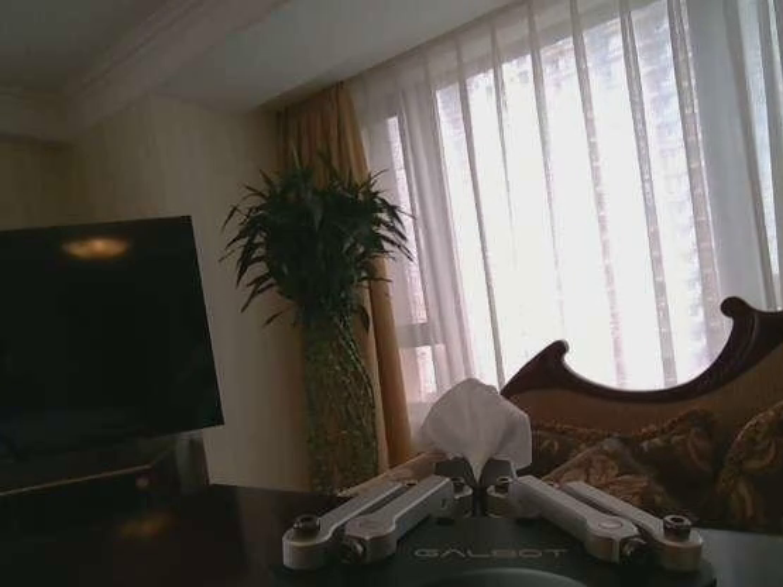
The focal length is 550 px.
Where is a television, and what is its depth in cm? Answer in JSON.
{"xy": [105, 332], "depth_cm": 227.1}
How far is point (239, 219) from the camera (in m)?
2.783
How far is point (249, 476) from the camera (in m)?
2.795
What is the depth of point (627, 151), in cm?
221.0
